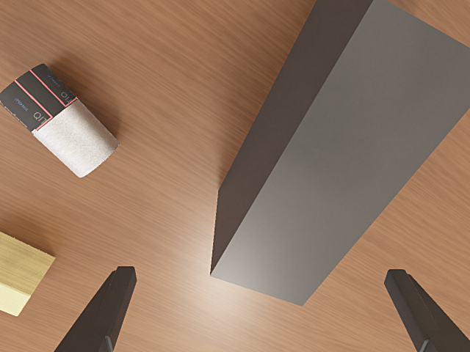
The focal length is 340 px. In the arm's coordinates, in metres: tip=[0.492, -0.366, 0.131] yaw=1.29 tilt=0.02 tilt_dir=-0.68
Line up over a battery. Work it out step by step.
Battery: pixel (59, 119)
Spot straight below the gripper: (256, 214)
Gap right in the picture ≈ -0.109 m
Gap up in the picture ≈ 0.024 m
Picture right, in the arm's axes = (cos(yaw), sin(yaw)) = (cos(1.29), sin(1.29)) = (0.277, 0.961)
Picture up, in the arm's axes = (-sin(yaw), cos(yaw)) = (-0.961, 0.277)
Move = gap right · picture right + gap up · picture up = -0.109 · (0.277, 0.961) + 0.024 · (-0.961, 0.277) = (-0.053, -0.098) m
Goal = tip + move = (0.492, -0.366) + (-0.053, -0.098) = (0.439, -0.464) m
Length of the move = √((-0.053)² + (-0.098)²) = 0.111 m
Lined up before moving (within 0.02 m)? 0.111 ≥ 0.02, so no
